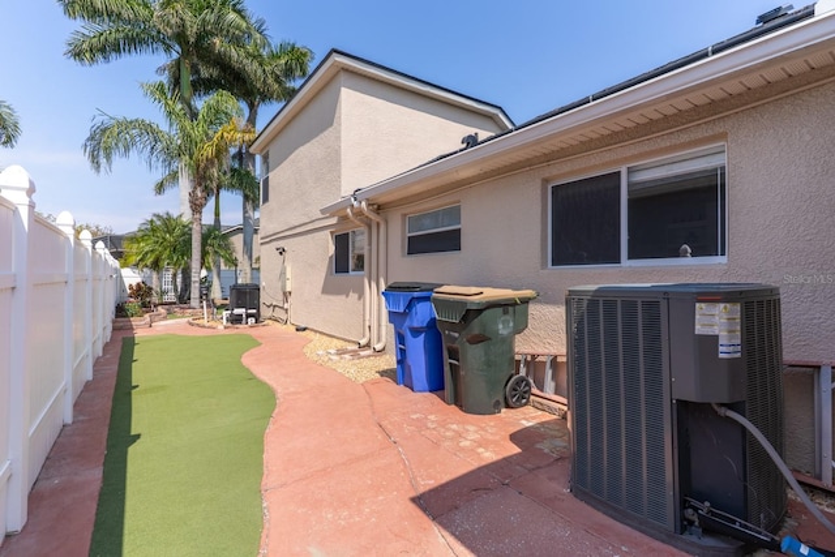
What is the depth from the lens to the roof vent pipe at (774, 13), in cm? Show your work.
Edges: (754, 22), (793, 6)
Actual size across the view ~ 33.3 cm
Apparent size = sqrt((793 - 754)**2 + (22 - 6)**2) = 42 px
Focal length ~ 400 px
Depth = focal length * actual size / apparent size = 400 * 33.3 / 42 = 317.1 cm
